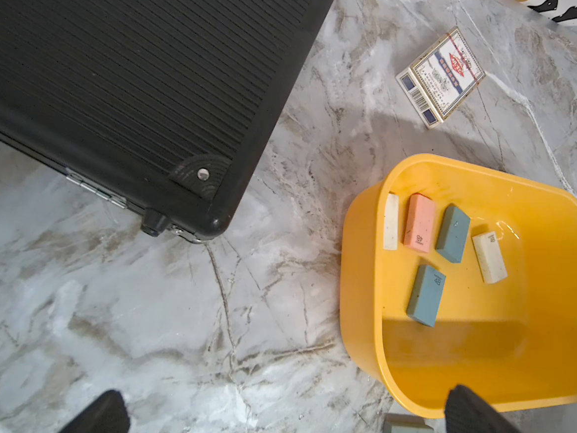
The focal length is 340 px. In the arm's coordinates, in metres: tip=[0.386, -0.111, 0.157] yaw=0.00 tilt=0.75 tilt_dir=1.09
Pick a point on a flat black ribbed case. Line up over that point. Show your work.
Flat black ribbed case: pixel (72, 59)
Going straight down, the gripper lands at: (201, 333)
Error right in the picture ~ -0.077 m
Error up in the picture ~ 0.131 m
Picture right, in the arm's axes = (cos(yaw), sin(yaw)) = (cos(0.00), sin(0.00)) = (1.000, 0.000)
Picture up, in the arm's axes = (-sin(yaw), cos(yaw)) = (0.000, 1.000)
Move = error right * picture right + error up * picture up = -0.077 * (1.000, 0.000) + 0.131 * (0.000, 1.000) = (-0.077, 0.131) m
New position = tip + move = (0.386, -0.111) + (-0.077, 0.131) = (0.309, 0.020) m
Length of the move = sqrt((-0.077)**2 + 0.131**2) = 0.152 m
Already lined up (within 0.02 m)? 0.152 >= 0.02, so no
